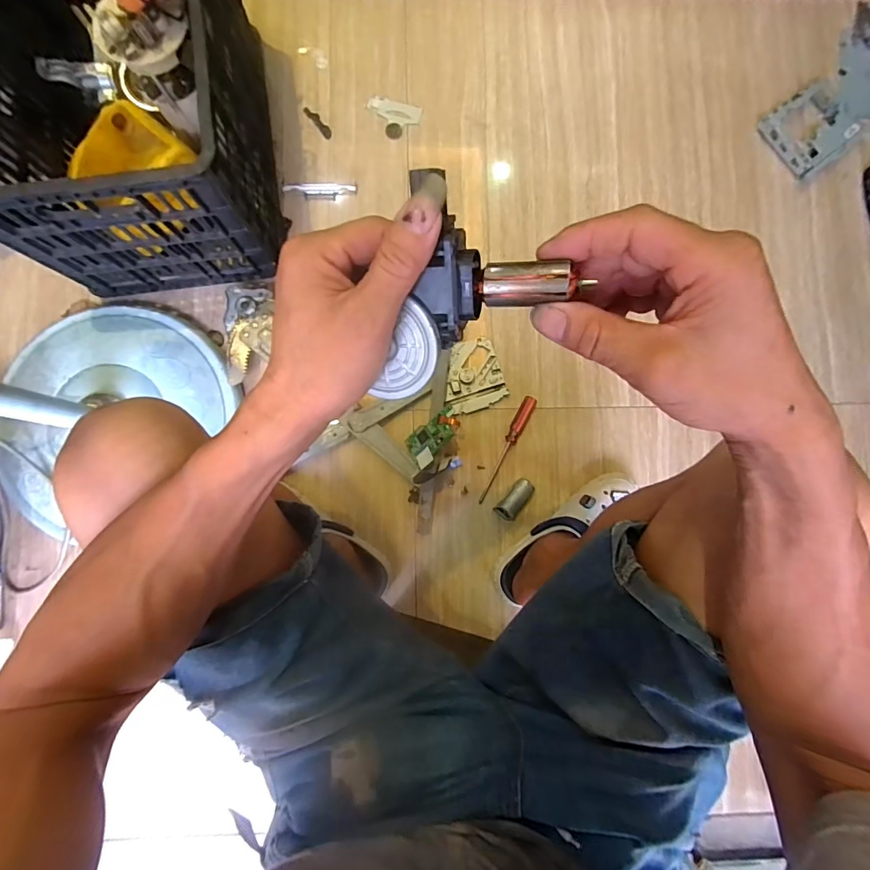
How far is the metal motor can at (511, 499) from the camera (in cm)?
74.2
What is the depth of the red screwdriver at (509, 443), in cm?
75.4
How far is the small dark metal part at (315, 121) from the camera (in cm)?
80.4
